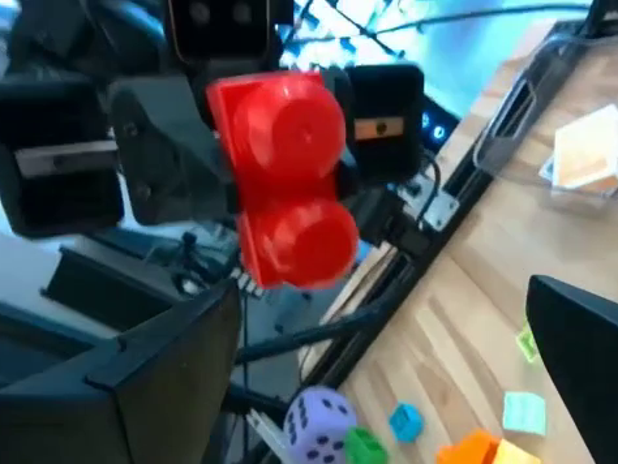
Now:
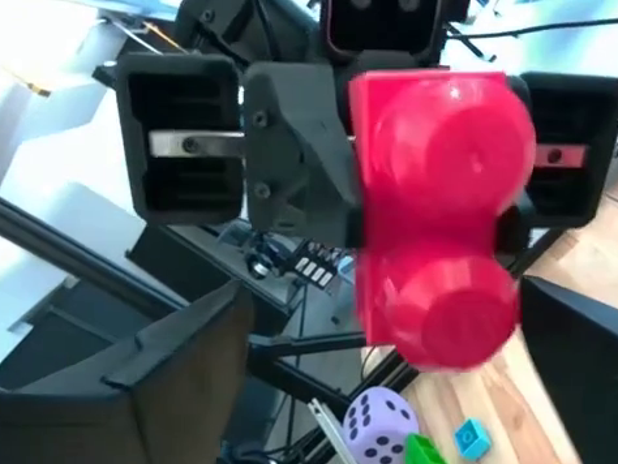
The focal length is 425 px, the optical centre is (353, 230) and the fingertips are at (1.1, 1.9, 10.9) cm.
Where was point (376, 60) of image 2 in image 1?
[223, 69]
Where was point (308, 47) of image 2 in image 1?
[160, 61]
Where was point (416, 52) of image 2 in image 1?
[255, 59]
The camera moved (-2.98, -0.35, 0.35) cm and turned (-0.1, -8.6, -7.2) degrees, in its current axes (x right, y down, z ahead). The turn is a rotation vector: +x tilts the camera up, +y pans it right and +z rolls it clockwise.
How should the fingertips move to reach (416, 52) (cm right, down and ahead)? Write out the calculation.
In image 1: (255, 59)
Lens distortion: small
Corrected for the turn = (255, 59) rotated by (0.1, 8.6, 7.2) degrees = (342, 55)
Shift in x = 342 - 416 = -74 px
Pixels from centre = 342 - 353 = -11 px
Depth = (focal length * move right - pixels from centre * move ahead) / shift = (425 * (-2.98) - (-11) * 0.35) / (-74) = (-1266.5 - (-3.85)) / (-74) = -1262.65 / (-74) = 17.1 cm
Right of the camera = (x - centre x) * depth / focal length = (416 - 353) * 17.1 / 425 = 2.5 cm
Down from the camera = (y - centre y) * depth / focal length = (52 - 230) * 17.1 / 425 = -7.2 cm
Offset = (right, down, depth) - fingertips = (2.5, -7.2, 17.1) - (1.1, 1.9, 10.9) = (1.4, -9.1, 6.2) cm
Between the fingers? no
